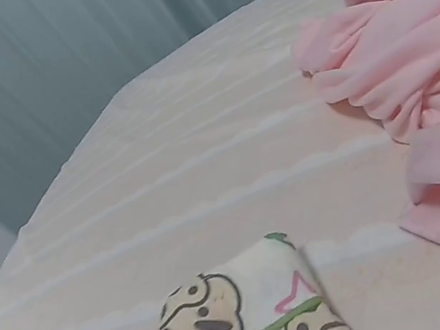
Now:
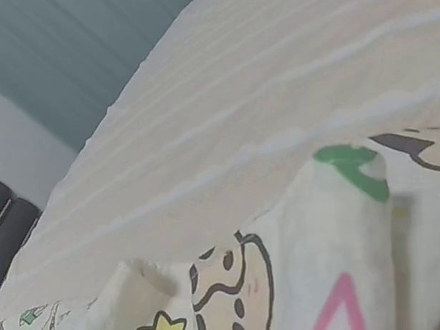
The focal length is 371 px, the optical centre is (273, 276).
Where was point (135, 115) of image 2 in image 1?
[33, 286]
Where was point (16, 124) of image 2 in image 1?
out of view
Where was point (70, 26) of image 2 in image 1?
[0, 98]
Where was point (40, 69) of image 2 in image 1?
out of view
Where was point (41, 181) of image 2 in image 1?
out of view
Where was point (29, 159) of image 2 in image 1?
out of view
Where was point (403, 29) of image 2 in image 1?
out of view
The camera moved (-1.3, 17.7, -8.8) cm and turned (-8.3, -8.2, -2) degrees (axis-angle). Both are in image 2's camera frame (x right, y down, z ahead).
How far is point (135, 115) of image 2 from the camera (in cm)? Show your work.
Same point in image 1: (33, 286)
Lens distortion: too large to triangulate
Estimated depth ~ 48.6 cm
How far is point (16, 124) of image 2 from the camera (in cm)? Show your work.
Same point in image 1: out of view, so can't triangulate
Estimated depth ~ 177.0 cm
